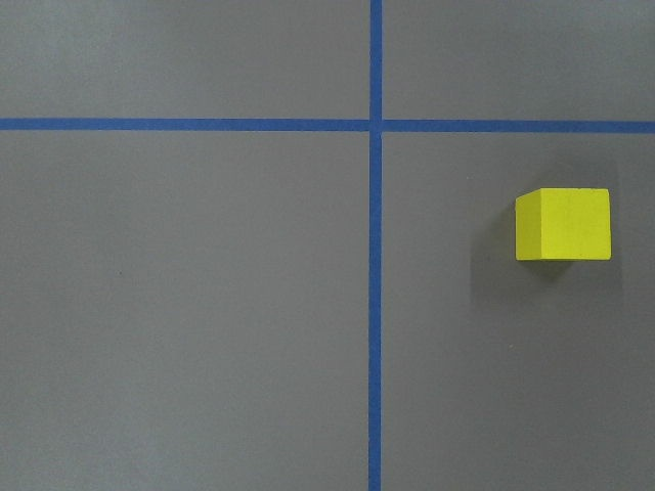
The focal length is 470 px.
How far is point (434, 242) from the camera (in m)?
0.384
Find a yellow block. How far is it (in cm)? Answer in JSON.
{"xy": [563, 222], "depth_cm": 33.4}
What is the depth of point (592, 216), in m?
0.334
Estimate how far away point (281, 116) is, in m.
0.388
